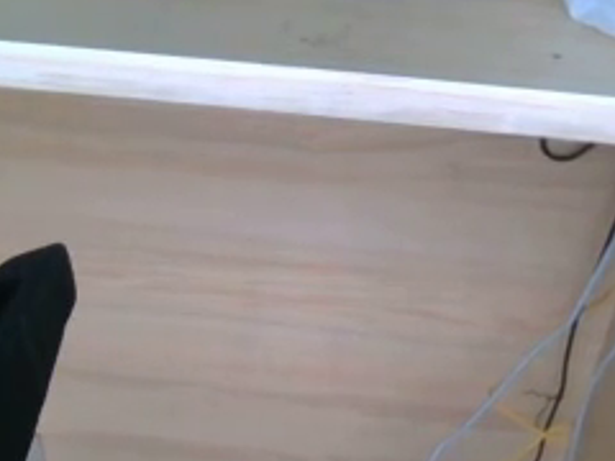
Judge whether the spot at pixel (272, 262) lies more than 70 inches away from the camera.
no

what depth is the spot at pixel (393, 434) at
1.004 metres

